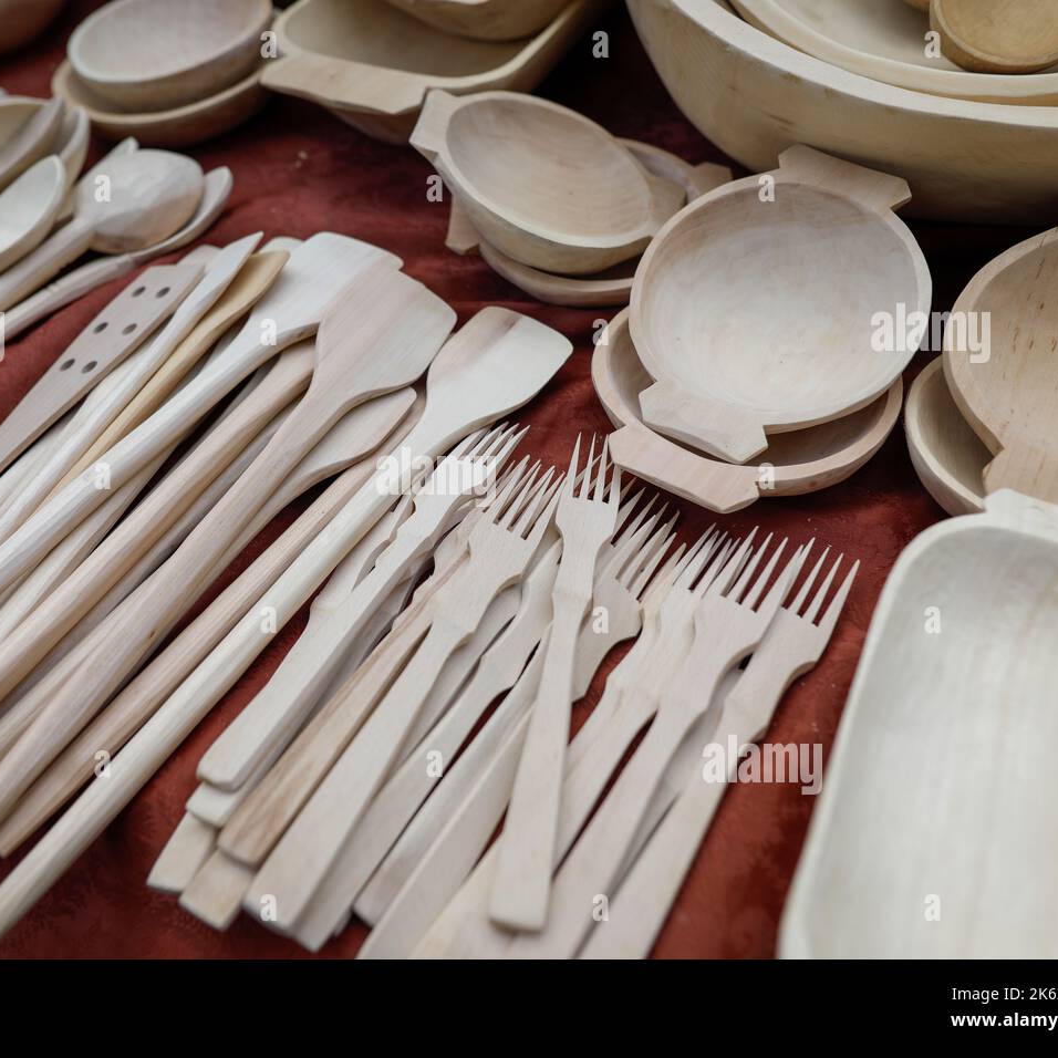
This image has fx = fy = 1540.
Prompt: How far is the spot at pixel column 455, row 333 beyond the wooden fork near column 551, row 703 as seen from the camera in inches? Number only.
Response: 6

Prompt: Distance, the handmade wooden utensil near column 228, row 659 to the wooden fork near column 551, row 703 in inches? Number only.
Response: 4

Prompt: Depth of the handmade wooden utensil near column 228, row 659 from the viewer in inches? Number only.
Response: 21

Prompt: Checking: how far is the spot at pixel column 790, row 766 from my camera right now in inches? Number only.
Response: 20

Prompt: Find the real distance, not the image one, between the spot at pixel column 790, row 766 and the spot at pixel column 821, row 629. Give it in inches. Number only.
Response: 2

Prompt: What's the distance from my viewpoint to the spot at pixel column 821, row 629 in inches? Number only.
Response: 21

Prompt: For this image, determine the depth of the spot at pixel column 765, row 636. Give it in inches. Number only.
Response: 21

